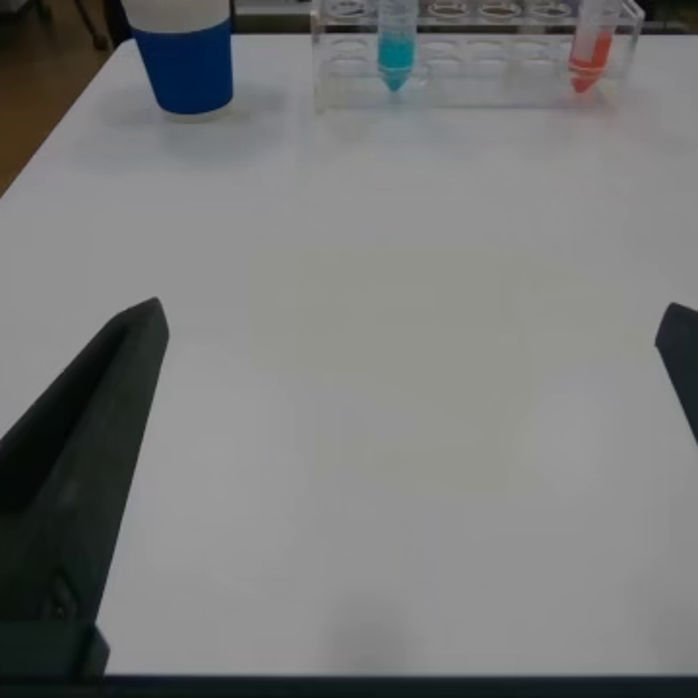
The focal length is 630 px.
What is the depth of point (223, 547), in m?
0.239
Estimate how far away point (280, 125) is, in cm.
47.4
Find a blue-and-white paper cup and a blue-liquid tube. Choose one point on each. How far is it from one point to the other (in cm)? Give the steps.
Blue-and-white paper cup: pixel (183, 28), depth ≈ 42.4 cm
Blue-liquid tube: pixel (394, 59), depth ≈ 46.2 cm
Gap across the image ≈ 14.6 cm
Depth gap = 46.2 − 42.4 = 3.8 cm
Straight-line distance = √(gap across the image² + depth gap²) = √(14.6² + 3.8²) = 15.1 cm
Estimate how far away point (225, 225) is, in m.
0.384
